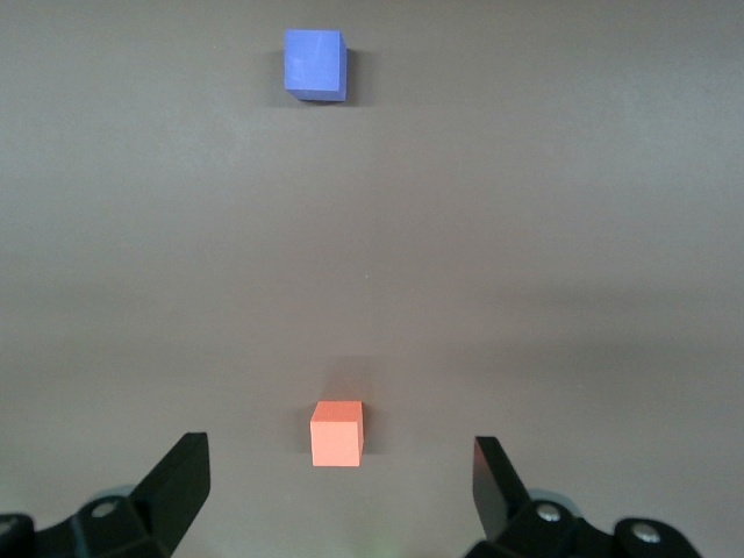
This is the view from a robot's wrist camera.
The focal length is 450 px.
If the items were listed from top to bottom as they appear in the image, would the orange block seen at (x=337, y=430) come before the blue block seen at (x=314, y=52)?

No.

If the photo is trimmed a little at a time from the top, which of the orange block seen at (x=337, y=430) or the blue block seen at (x=314, y=52) gets cut off first?

The blue block.

